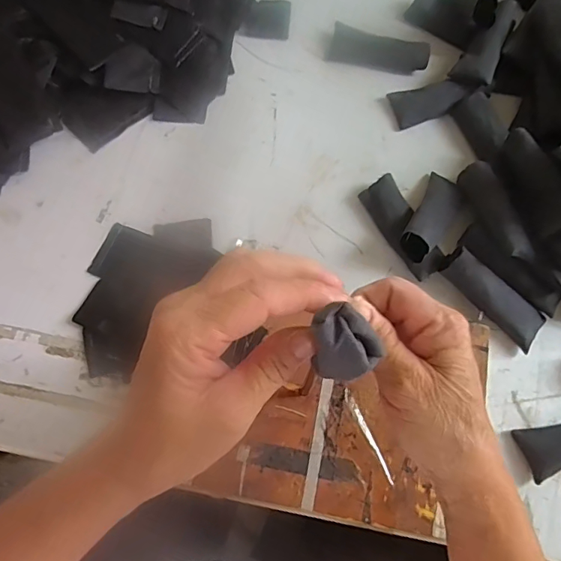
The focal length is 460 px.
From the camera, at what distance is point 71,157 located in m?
0.47

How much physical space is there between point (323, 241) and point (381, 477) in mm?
214

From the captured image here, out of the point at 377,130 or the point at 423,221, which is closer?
the point at 423,221

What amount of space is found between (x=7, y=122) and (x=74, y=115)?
63 millimetres

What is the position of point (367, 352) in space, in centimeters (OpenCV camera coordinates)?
(3.5, 2.9, 18.3)

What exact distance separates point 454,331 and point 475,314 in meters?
0.21

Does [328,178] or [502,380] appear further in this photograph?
[328,178]

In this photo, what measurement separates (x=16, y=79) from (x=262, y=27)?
26.9 centimetres

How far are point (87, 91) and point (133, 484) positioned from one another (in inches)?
16.64

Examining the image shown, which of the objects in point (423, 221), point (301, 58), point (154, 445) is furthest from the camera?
point (301, 58)

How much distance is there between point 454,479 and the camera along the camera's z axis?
0.732 feet

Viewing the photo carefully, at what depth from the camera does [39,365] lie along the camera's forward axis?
0.41 m

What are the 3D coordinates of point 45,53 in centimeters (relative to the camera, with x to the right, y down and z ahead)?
(-24.0, -23.1, 46.8)

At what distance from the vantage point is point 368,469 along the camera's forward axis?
37.2cm

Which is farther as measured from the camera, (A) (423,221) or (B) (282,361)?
(A) (423,221)

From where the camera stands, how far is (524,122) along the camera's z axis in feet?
1.56

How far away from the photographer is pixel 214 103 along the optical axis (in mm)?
495

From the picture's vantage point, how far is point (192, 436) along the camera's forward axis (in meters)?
0.19

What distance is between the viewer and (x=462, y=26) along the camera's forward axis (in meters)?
0.51

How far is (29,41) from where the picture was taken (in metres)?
0.47

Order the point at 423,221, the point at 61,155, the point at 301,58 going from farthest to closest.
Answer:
the point at 301,58 → the point at 61,155 → the point at 423,221

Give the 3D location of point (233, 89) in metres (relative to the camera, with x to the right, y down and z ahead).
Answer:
(-0.051, -0.209, 0.504)

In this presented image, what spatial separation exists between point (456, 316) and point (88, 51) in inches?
17.73
